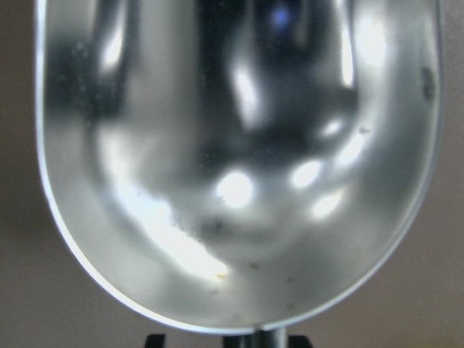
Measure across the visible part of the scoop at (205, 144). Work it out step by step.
True span: about 9.8 cm
Endpoints: (37, 144), (436, 144)
Span in pixels = 436 - 37 = 399 px
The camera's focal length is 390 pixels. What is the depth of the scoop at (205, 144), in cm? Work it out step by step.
Distance from the camera = focal length * true span / span in pixels = 390 * 9.8 / 399 = 9.6 cm
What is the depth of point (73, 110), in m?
0.082
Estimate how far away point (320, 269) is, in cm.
9.0
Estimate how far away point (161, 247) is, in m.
0.087
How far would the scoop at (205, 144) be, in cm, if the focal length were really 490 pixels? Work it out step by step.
Distance from the camera = focal length * true span / span in pixels = 490 * 9.8 / 399 = 12.0 cm
